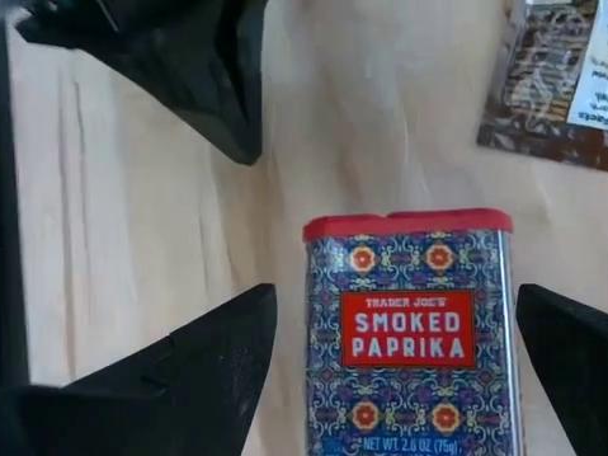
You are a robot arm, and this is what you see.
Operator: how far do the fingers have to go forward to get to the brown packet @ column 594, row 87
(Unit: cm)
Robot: Close to 8.2 cm.
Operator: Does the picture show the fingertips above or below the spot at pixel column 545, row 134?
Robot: The fingertips appear below the spot at pixel column 545, row 134 in the picture.
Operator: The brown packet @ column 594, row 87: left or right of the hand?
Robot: Right, no doubt.
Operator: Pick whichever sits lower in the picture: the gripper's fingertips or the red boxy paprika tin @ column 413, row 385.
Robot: In the picture, the red boxy paprika tin @ column 413, row 385 appears lower than the gripper's fingertips.
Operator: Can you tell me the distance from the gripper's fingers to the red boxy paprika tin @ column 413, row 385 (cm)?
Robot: About 2.6 cm straight-line.
